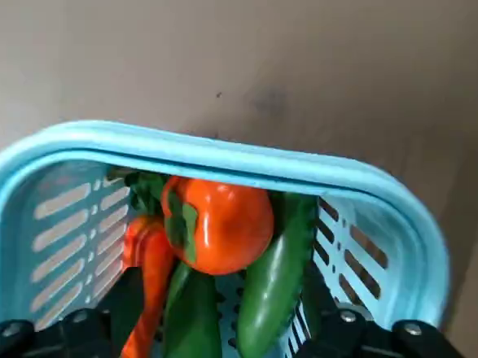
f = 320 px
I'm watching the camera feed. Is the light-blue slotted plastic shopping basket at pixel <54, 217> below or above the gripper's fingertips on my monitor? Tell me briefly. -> The light-blue slotted plastic shopping basket at pixel <54, 217> appears above the gripper's fingertips in the picture.
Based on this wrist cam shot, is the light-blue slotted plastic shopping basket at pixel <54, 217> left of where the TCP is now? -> yes
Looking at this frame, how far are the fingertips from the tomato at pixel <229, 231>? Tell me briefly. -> It measures 1.7 in.
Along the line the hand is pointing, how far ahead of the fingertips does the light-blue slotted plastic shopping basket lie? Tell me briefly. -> The light-blue slotted plastic shopping basket is 0.3 in ahead.
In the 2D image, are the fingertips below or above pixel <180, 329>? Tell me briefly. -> The fingertips appear above pixel <180, 329> in the 2D image.
